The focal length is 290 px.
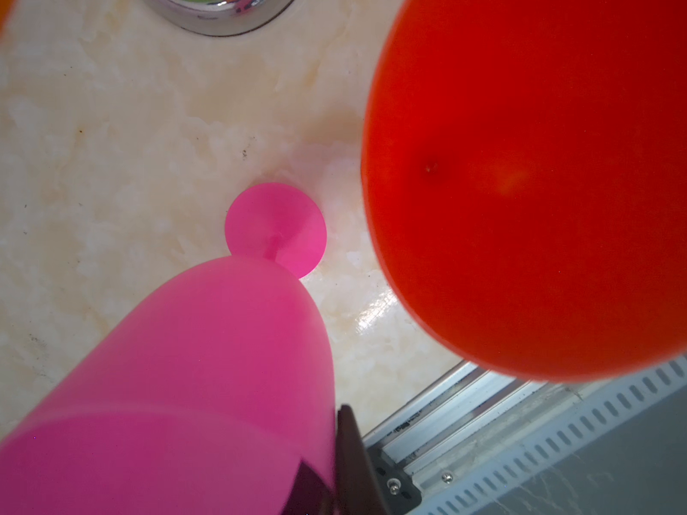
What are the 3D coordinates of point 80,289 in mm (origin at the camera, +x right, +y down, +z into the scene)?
(-233, 27, 246)

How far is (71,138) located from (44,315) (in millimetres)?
157

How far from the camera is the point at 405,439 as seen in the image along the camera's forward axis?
0.272m

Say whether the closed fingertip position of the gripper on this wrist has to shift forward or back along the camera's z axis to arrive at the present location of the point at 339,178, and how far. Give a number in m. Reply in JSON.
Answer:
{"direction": "forward", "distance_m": 0.120}

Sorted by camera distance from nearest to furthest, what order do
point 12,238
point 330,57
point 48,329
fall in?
point 330,57 < point 12,238 < point 48,329

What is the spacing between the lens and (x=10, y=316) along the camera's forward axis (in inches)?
10.08

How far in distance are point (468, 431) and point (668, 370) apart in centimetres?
16.1

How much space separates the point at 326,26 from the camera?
0.189 meters

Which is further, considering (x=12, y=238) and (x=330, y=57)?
(x=12, y=238)

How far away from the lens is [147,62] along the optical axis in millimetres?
198

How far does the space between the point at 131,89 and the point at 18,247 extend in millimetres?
170

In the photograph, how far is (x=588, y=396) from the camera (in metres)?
0.250

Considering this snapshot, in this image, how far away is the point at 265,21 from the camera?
0.607ft

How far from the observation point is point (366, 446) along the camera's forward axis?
0.276 meters

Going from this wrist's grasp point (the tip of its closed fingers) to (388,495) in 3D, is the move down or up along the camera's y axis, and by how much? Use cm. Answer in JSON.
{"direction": "down", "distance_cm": 16.3}

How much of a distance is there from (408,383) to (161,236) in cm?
24.0

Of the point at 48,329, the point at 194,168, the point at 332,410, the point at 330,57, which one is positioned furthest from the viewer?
the point at 48,329

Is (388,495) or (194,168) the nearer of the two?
(194,168)

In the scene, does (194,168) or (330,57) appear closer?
(330,57)

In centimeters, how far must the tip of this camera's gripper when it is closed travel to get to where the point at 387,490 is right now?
24.6

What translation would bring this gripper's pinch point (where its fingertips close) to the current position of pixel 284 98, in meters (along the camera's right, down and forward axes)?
(-0.037, -0.155, 0.107)

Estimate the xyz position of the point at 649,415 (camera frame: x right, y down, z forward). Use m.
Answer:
(0.255, 0.123, 0.251)

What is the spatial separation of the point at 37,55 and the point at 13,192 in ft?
0.341

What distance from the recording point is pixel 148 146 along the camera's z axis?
21.3cm

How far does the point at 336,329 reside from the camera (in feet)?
0.803

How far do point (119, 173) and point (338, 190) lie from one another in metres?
0.172

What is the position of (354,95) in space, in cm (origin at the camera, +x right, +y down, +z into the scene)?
(0.7, -10.5, 19.9)
